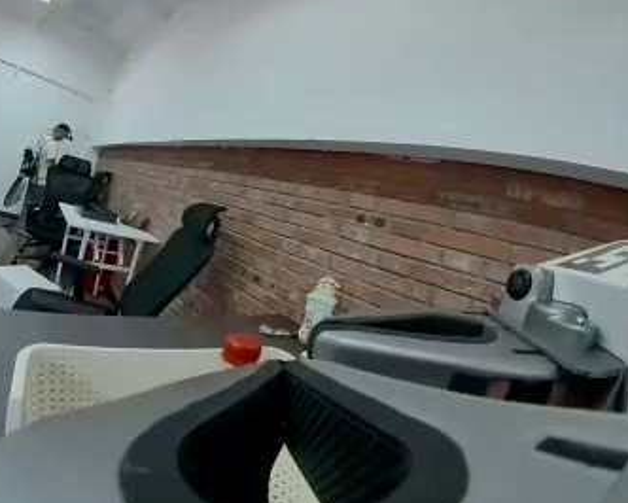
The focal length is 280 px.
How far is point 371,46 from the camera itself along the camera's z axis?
896 millimetres

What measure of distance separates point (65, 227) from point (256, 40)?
2.272 m

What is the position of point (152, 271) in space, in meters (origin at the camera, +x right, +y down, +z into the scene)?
(-0.741, 0.105, 1.196)

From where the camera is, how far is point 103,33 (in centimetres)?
288.5

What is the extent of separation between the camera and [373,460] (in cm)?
6.5

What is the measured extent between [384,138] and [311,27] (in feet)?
2.474

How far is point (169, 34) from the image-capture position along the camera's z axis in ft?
7.328

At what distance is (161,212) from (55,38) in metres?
3.802

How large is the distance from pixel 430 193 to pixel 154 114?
218.7 centimetres

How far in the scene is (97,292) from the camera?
2112 millimetres

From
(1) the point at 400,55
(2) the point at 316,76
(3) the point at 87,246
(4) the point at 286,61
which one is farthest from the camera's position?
(3) the point at 87,246

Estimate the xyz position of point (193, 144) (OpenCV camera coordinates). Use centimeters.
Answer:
(-73.5, -65.8, 158.3)

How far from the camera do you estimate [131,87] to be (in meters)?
2.621

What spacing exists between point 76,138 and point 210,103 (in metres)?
3.524

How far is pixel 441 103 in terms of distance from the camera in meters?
0.746

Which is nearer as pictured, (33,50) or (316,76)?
(316,76)

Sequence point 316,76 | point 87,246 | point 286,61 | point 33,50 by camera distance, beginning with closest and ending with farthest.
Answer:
point 316,76 → point 286,61 → point 87,246 → point 33,50

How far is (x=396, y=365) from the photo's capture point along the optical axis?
116 mm

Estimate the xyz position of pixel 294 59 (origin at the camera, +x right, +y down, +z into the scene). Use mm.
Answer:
(-71, -857, 1111)

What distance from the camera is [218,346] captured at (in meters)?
0.673

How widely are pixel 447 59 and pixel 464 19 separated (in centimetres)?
17.1

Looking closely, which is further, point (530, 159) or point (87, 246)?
point (87, 246)

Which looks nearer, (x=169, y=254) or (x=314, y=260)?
(x=314, y=260)
